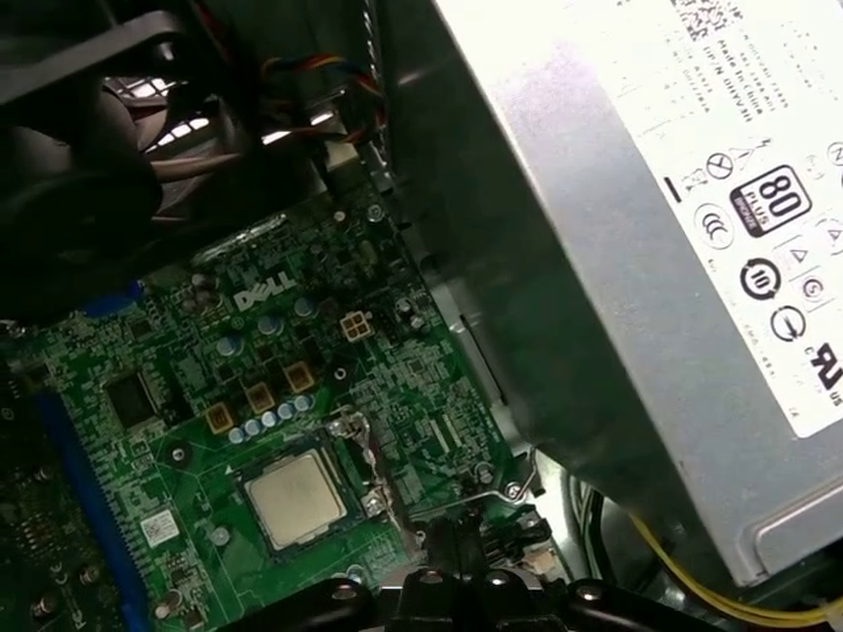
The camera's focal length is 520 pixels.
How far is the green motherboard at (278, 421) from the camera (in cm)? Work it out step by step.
Real span ≈ 15.8 cm
Endpoints: (110, 506), (449, 336)
Span in the image = √((449 − 110)² + (506 − 336)²) = 379 px
Distance = focal length × real span ÷ span in the image = 520 × 15.8 ÷ 379 = 21.7 cm
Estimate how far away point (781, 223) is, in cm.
8.4
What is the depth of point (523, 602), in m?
0.10
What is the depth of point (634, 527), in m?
0.23
